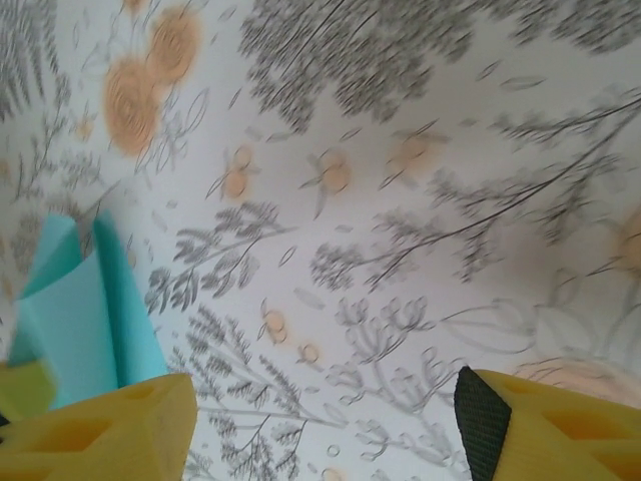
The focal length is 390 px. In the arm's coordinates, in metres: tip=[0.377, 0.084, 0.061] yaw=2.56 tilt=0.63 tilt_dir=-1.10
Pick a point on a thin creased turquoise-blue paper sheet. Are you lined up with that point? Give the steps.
Thin creased turquoise-blue paper sheet: pixel (112, 331)
Spot straight below the gripper: (403, 326)
Error right in the image ≈ -0.180 m
Error up in the image ≈ -0.036 m
Image right, in the arm's axes = (cos(yaw), sin(yaw)) = (cos(2.56), sin(2.56)) = (-0.836, 0.549)
Image up, in the arm's axes = (-sin(yaw), cos(yaw)) = (-0.549, -0.836)
Move = error right × image right + error up × image up = -0.180 × (-0.836, 0.549) + (-0.036) × (-0.549, -0.836) = (0.170, -0.069) m
Goal = tip + move = (0.377, 0.084) + (0.170, -0.069) = (0.547, 0.015) m
Length of the move = √(0.170² + (-0.069)²) = 0.183 m
Lined up (within 0.02 m)? 0.183 ≥ 0.02, so no
